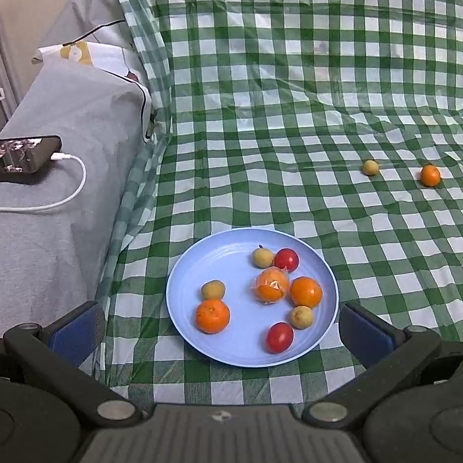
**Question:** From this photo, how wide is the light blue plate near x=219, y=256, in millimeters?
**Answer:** It's about 197 mm across.

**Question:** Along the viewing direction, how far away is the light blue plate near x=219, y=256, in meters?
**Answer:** 0.463 m.

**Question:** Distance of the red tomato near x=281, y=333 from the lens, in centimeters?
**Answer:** About 35.9 cm from the camera.

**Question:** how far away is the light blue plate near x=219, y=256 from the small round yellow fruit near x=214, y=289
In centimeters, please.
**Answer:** Approximately 6.4 cm.

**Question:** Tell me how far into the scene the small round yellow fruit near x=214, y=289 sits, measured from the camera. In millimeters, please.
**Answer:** 408 mm, roughly.

